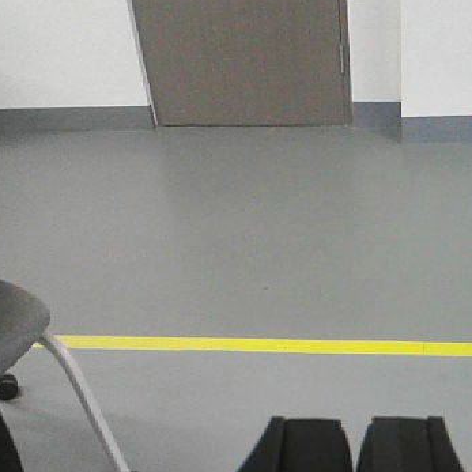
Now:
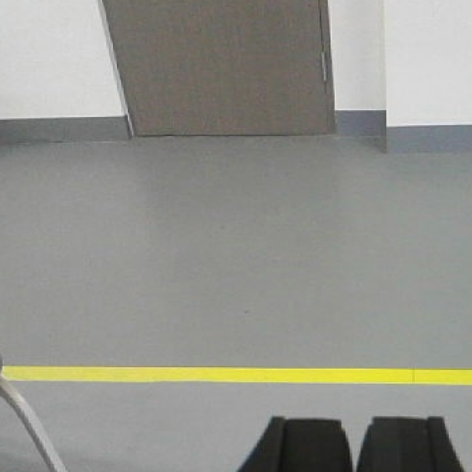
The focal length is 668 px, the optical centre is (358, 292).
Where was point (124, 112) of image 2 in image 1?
[148, 102]
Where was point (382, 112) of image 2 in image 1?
[398, 103]
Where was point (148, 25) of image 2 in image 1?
[174, 18]
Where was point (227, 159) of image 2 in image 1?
[248, 148]
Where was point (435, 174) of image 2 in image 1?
[449, 163]
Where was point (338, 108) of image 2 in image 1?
[354, 99]
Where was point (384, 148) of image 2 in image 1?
[399, 138]
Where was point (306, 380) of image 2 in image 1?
[323, 350]
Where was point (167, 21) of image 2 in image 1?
[192, 14]
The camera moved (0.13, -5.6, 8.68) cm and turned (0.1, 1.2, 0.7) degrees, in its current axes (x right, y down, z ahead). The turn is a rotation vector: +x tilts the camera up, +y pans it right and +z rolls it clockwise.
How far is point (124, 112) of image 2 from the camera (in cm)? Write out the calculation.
Same point in image 1: (148, 102)
Lens distortion: small
Without the rotation = (148, 102) rotated by (-0.1, -1.2, -0.7) degrees = (130, 105)
Disparity in y = 105 - 112 = -7 px, too small to triangulate
Estimated depth: about 296.3 cm
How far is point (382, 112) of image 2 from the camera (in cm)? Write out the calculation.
Same point in image 1: (398, 103)
Lens distortion: small
Without the rotation = (398, 103) rotated by (-0.1, -1.2, -0.7) degrees = (382, 104)
Disparity in y = 104 - 112 = -8 px, too small to triangulate
Estimated depth: about 287.6 cm
